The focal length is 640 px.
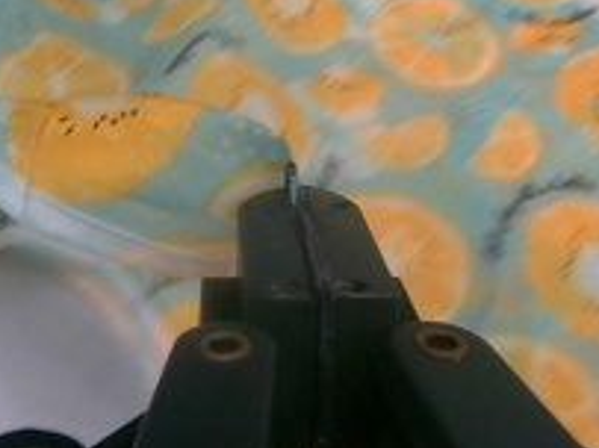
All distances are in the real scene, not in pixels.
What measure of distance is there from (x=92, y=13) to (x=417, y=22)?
12.4cm

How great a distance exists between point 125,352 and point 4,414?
3.7 centimetres

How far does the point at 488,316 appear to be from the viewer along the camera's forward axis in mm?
196

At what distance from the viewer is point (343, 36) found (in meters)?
0.241

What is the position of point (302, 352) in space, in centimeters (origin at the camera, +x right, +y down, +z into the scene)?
(0.0, 1.7, 8.4)

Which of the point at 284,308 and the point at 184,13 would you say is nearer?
the point at 284,308

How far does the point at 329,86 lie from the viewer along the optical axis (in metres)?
0.228

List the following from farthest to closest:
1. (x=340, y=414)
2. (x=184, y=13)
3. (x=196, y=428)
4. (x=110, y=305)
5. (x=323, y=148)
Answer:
(x=184, y=13) > (x=323, y=148) > (x=110, y=305) > (x=340, y=414) > (x=196, y=428)

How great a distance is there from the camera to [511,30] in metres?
0.251

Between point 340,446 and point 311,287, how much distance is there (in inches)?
0.81

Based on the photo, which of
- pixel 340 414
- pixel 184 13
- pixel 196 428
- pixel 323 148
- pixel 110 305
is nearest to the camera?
pixel 196 428

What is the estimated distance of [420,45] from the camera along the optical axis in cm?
24.3

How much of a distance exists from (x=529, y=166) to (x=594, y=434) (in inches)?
3.39

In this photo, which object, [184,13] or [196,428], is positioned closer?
[196,428]

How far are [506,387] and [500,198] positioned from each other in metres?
0.154

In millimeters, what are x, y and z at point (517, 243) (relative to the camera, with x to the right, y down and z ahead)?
(67, 6, 208)

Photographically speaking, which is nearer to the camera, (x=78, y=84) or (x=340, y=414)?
(x=340, y=414)

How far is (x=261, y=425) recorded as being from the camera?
6.1 centimetres

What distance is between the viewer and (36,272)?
0.621 ft

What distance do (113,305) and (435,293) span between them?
0.312 feet

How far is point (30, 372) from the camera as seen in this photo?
17.7 centimetres

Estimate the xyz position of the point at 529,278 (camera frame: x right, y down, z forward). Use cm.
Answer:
(6.9, 1.6, 20.3)

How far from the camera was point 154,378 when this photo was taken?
6.94 inches
